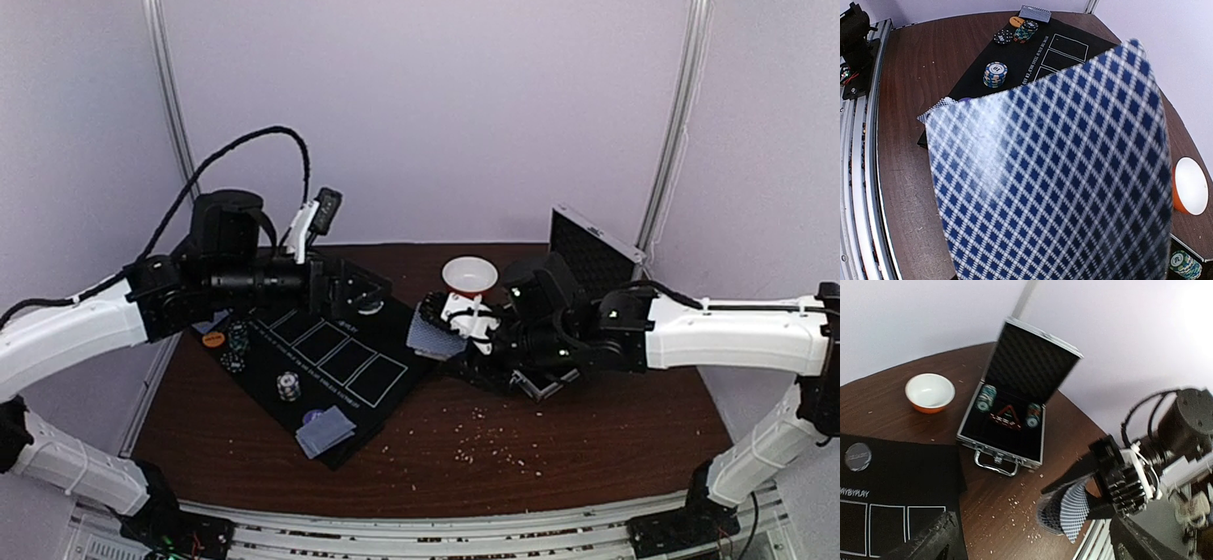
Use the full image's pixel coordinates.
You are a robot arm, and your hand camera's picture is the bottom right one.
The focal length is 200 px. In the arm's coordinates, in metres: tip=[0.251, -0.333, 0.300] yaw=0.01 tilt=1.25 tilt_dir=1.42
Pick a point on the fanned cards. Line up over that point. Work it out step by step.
Fanned cards: at (1070, 510)
Where the gripper would land: (966, 558)
Gap right in the picture ≈ 0.060 m
Gap up in the picture ≈ 0.032 m
Picture right, in the arm's axes = (cos(yaw), sin(yaw)) = (cos(0.01), sin(0.01)) = (1.000, 0.010)
Picture up, in the arm's axes = (-sin(yaw), cos(yaw)) = (-0.010, 1.000)
Move = gap right * picture right + gap up * picture up = 0.060 * (1.000, 0.010) + 0.032 * (-0.010, 1.000) = (0.060, 0.033) m
New position = tip + move = (0.251, -0.333) + (0.060, 0.033) = (0.311, -0.300) m
Distance to move = sqrt(0.060^2 + 0.033^2) = 0.068 m
Lined up before the move (within 0.02 m)? 0.068 >= 0.02, so no
